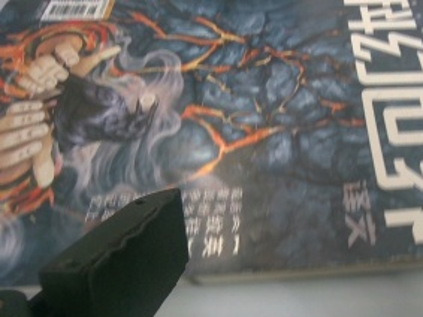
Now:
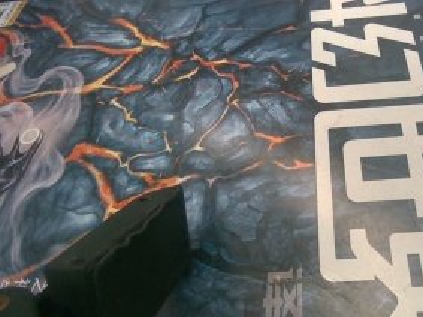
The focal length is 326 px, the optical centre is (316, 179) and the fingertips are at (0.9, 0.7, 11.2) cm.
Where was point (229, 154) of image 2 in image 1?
[305, 115]
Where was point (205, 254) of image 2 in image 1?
[298, 175]
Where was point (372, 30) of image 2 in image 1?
[394, 38]
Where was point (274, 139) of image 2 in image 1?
[335, 106]
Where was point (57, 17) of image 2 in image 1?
[146, 14]
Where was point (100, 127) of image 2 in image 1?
[203, 95]
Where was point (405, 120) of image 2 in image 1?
[422, 96]
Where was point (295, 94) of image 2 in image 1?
[345, 78]
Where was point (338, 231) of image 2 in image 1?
[386, 161]
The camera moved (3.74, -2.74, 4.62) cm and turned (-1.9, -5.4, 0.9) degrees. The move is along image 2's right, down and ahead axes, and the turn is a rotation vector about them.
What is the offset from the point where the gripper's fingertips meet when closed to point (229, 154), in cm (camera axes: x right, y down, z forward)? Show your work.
Same point in image 1: (305, 115)
Lens distortion: small
Corrected for the turn = (305, 115) rotated by (1.9, 5.4, -0.9) degrees = (335, 104)
Shift in x = 335 - 229 = 106 px
Pixels from centre = 335 - 316 = 19 px
Depth = (focal length * move right - pixels from centre * move ahead) / shift = (326 * 3.74 - 19 * 4.62) / 106 = (1219.24 - 87.78) / 106 = 1131.46 / 106 = 10.7 cm
Right of the camera = (x - centre x) * depth / focal length = (229 - 316) * 10.7 / 326 = -2.9 cm
Down from the camera = (y - centre y) * depth / focal length = (154 - 179) * 10.7 / 326 = -0.8 cm
Offset = (right, down, depth) - fingertips = (-2.9, -0.8, 10.7) - (0.9, 0.7, 11.2) = (-3.8, -1.5, -0.5) cm
Is that point where the fingertips would close? maybe
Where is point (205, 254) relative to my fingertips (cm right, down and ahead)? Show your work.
Same point in image 1: (298, 175)
Lens distortion: small
Corrected for the turn = (298, 175) rotated by (1.9, 5.4, -0.9) degrees = (329, 164)
Shift in x = 329 - 205 = 124 px
Pixels from centre = 329 - 316 = 13 px
Depth = (focal length * move right - pixels from centre * move ahead) / shift = (326 * 3.74 - 13 * 4.62) / 124 = (1219.24 - 60.06) / 124 = 1159.18 / 124 = 9.3 cm
Right of the camera = (x - centre x) * depth / focal length = (205 - 316) * 9.3 / 326 = -3.2 cm
Down from the camera = (y - centre y) * depth / focal length = (254 - 179) * 9.3 / 326 = 2.1 cm
Offset = (right, down, depth) - fingertips = (-3.2, 2.1, 9.3) - (0.9, 0.7, 11.2) = (-4.1, 1.4, -1.9) cm
Is that point where the fingertips would close? maybe
